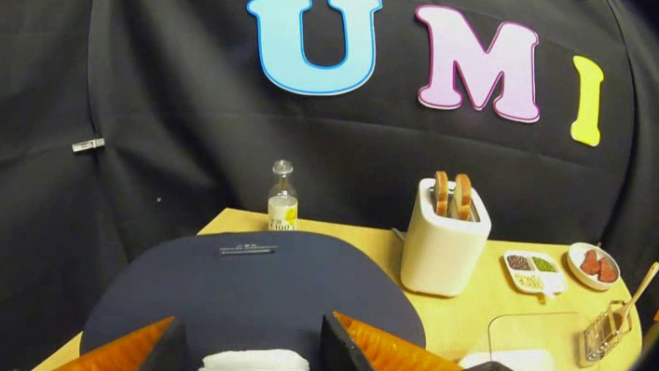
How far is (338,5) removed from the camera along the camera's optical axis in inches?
24.59

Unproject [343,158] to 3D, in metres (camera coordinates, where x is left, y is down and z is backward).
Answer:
(-0.038, -0.080, -0.772)

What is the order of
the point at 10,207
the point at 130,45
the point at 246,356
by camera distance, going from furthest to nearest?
1. the point at 130,45
2. the point at 10,207
3. the point at 246,356

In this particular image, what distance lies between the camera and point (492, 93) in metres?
0.682

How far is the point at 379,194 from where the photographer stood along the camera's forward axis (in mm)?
801

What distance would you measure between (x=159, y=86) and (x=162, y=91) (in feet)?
0.071

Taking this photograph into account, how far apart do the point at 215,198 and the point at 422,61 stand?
723 mm

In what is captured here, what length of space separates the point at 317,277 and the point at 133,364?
15.3cm

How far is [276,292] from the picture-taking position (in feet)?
0.637

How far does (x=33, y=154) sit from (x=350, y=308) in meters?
0.828

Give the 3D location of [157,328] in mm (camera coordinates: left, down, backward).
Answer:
(80, 82, -114)

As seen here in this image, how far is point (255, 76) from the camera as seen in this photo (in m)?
0.701

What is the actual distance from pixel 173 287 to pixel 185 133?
69.2 centimetres

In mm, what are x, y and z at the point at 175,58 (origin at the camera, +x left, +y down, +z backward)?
(393, -405, -664)

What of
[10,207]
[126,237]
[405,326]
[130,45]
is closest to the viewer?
[405,326]

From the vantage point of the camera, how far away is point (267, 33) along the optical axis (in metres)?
0.657

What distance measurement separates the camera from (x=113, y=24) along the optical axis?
59.8 centimetres

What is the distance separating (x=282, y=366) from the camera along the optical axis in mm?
124

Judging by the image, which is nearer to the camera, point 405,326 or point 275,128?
point 405,326

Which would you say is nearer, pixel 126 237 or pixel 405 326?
pixel 405 326

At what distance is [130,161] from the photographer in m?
0.764

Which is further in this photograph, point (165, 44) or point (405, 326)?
point (165, 44)

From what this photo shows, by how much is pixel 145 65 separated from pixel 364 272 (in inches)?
33.18
